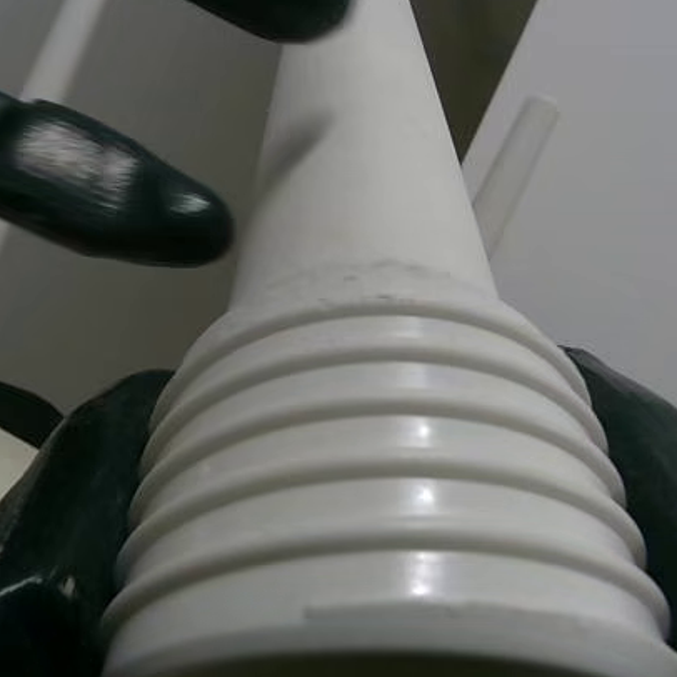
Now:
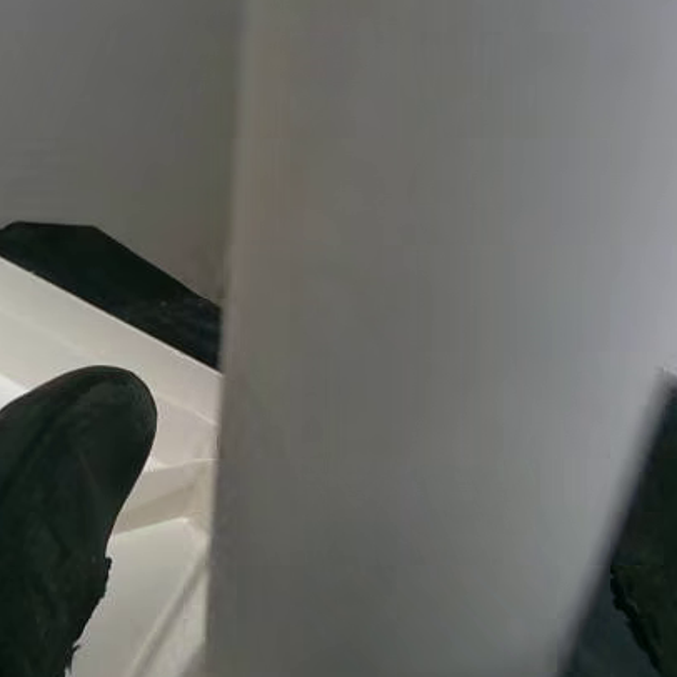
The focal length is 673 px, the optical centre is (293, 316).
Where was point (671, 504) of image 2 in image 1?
on the gripper
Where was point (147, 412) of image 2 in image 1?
on the gripper
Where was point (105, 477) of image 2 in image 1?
on the gripper
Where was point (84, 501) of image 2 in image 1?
on the gripper
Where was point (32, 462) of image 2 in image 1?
on the gripper
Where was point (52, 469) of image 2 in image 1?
on the gripper
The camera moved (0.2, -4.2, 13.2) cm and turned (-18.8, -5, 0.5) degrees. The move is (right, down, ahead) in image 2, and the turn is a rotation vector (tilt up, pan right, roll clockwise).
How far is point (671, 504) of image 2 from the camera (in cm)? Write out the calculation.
Match in image 1: it moves with the camera, so can't triangulate
Estimated depth ≈ 7.1 cm
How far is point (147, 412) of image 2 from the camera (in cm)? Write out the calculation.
Match in image 1: it moves with the camera, so can't triangulate
Estimated depth ≈ 10.3 cm
